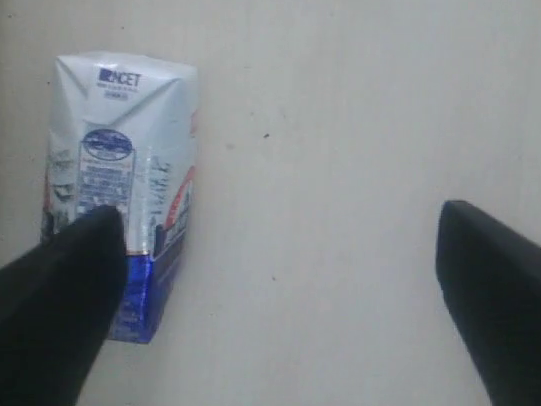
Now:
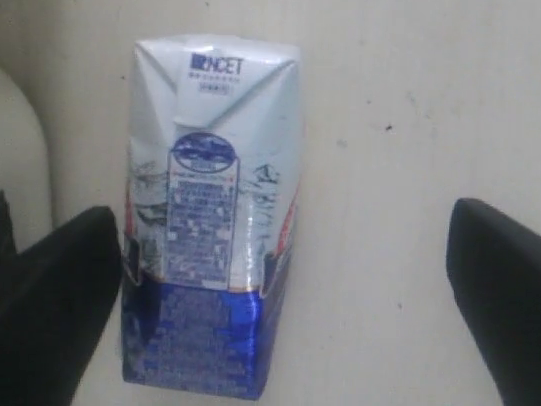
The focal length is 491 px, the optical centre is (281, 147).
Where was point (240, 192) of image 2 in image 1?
[135, 176]
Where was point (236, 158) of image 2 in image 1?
[133, 150]
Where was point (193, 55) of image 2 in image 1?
[101, 69]
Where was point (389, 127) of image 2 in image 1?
[267, 135]
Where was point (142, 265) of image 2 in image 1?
[56, 232]
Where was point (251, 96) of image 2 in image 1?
[147, 103]
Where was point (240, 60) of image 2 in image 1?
[138, 75]
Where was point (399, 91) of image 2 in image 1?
[275, 106]
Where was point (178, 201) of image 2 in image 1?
[86, 182]
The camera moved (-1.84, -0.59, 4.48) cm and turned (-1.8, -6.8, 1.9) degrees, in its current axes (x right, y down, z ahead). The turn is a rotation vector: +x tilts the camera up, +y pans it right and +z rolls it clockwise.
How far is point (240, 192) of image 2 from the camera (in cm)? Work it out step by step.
Same point in image 1: (135, 176)
Lens distortion: small
Without the rotation = (135, 176) rotated by (1.8, 6.8, -1.9) degrees = (197, 164)
Parallax in x = 197 − 240 = -43 px
Pixels from centre = 197 − 281 = -84 px
Depth = (focal length × move right − pixels from centre × move ahead) ÷ parallax = (491 × (-1.84) − (-84) × 4.48) ÷ (-43) = (-903.44 − (-376.32)) ÷ (-43) = -527.12 ÷ (-43) = 12.3 cm
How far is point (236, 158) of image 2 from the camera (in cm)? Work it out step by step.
Same point in image 1: (133, 150)
Lens distortion: small
Without the rotation = (133, 150) rotated by (1.8, 6.8, -1.9) degrees = (195, 139)
Parallax in x = 195 − 236 = -41 px
Pixels from centre = 195 − 281 = -86 px
Depth = (focal length × move right − pixels from centre × move ahead) ÷ parallax = (491 × (-1.84) − (-86) × 4.48) ÷ (-41) = (-903.44 − (-385.28)) ÷ (-41) = -518.16 ÷ (-41) = 12.6 cm
